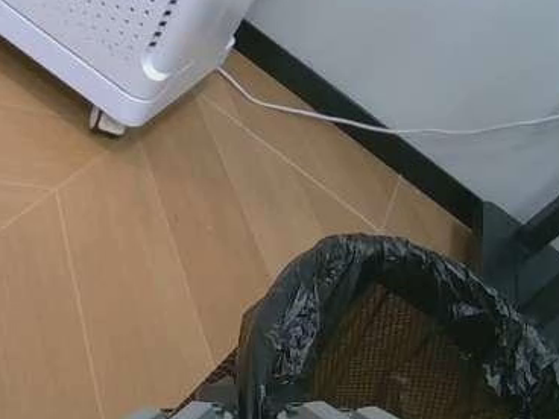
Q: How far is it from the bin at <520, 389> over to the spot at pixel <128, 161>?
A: 24 in
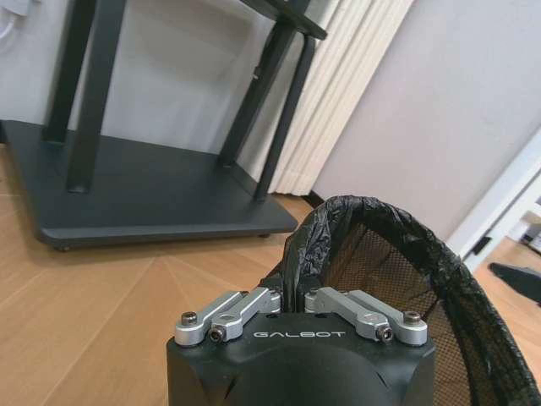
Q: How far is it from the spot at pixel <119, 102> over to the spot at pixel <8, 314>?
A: 25 in
